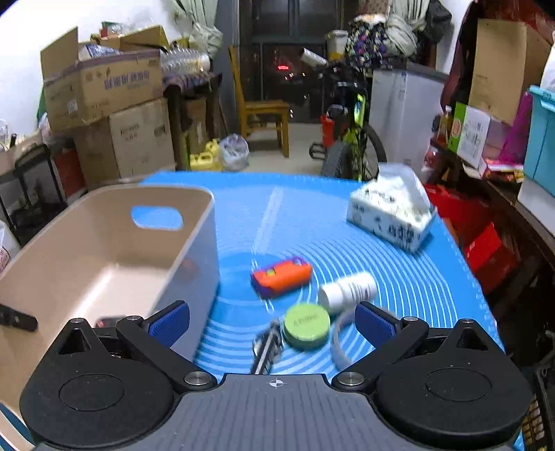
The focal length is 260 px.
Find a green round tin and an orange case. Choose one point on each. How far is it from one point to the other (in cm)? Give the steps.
Green round tin: at (307, 324), depth: about 25.2 cm
Orange case: at (282, 276), depth: about 30.7 cm
Difference across the image: about 5.0 cm
Depth difference = 30.7 - 25.2 = 5.5 cm
Distance = sqrt(difference across the image^2 + depth difference^2) = sqrt(5.0^2 + 5.5^2) = 7.4 cm
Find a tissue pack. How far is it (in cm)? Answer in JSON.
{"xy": [392, 215], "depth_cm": 36.3}
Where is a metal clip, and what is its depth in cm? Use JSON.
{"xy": [267, 349], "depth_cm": 23.1}
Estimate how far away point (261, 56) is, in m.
2.412
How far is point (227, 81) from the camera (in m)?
1.810
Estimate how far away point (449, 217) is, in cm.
85.8
